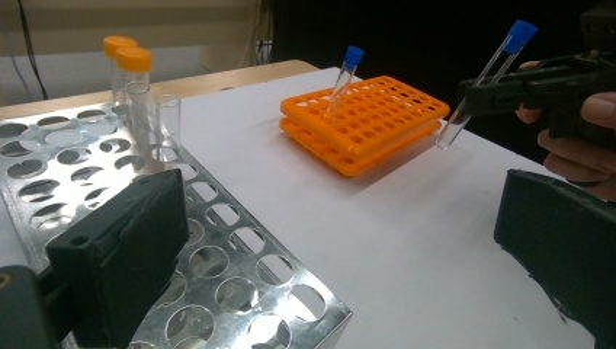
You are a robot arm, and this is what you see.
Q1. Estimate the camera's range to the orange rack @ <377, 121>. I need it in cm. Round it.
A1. 38 cm

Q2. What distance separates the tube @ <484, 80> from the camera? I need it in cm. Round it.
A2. 25 cm

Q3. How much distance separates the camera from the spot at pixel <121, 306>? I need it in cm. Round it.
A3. 6 cm

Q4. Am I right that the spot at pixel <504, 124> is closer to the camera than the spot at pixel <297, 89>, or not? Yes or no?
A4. No

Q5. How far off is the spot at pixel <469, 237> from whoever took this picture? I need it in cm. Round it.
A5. 32 cm

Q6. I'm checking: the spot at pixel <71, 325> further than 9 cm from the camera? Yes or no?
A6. No

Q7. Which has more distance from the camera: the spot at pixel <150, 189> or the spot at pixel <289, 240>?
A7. The spot at pixel <289, 240>

